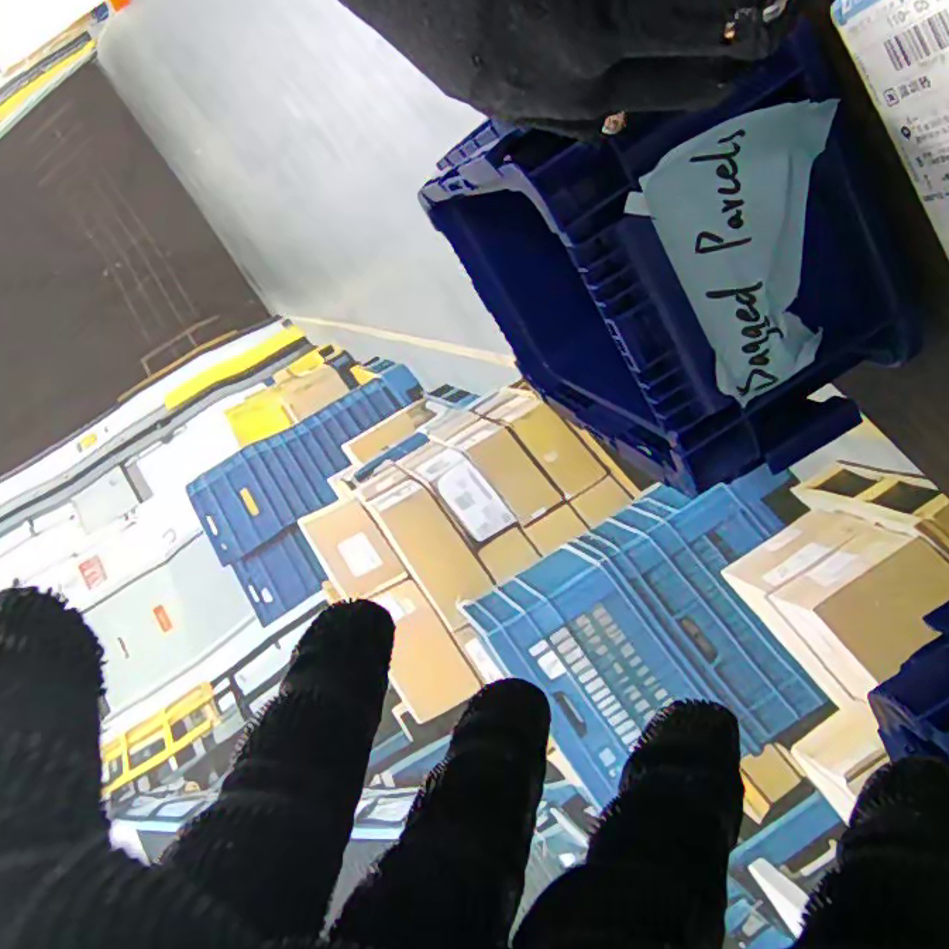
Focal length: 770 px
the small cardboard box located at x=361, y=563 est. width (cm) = 5.3
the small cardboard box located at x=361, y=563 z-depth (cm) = 59.8
